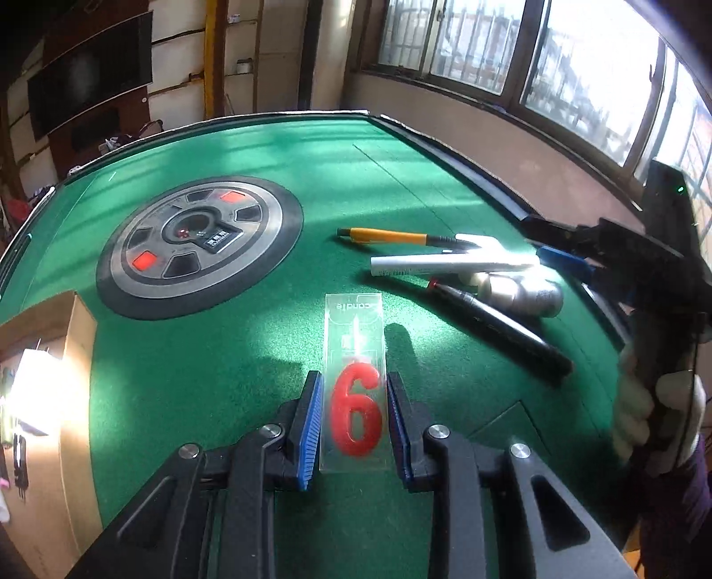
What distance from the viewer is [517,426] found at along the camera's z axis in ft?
0.492

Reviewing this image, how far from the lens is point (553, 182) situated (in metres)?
0.737

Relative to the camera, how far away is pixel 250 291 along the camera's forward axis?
0.637 feet

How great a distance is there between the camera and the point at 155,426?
0.121 m

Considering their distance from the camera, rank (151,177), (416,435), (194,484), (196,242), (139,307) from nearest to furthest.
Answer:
1. (194,484)
2. (416,435)
3. (139,307)
4. (196,242)
5. (151,177)

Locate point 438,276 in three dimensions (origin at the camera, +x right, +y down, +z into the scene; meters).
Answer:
(0.076, -0.027, 0.229)

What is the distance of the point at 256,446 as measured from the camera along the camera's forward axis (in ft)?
0.219

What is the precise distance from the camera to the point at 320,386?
4.40 inches

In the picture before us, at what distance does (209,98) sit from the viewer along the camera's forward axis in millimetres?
1452

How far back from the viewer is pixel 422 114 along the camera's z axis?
1.177 meters

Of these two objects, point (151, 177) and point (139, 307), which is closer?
point (139, 307)

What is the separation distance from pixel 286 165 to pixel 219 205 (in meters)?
0.133

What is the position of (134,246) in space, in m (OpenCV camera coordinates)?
(-0.222, -0.063, 0.209)

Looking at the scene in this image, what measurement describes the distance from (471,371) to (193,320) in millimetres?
199

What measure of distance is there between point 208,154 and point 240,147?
0.057 m

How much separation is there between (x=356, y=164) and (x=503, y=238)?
230 millimetres

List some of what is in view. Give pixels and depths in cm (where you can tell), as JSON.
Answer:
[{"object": "open cardboard box", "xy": [82, 330]}, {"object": "yellow pen", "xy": [387, 236], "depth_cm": 23.0}, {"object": "black pen", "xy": [499, 330], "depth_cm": 18.9}, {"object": "clear flat candle package", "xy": [354, 356]}, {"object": "white tube", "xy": [445, 265], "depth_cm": 20.2}, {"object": "white bottle", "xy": [521, 292], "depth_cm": 18.9}]

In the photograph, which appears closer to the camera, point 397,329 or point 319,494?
point 319,494
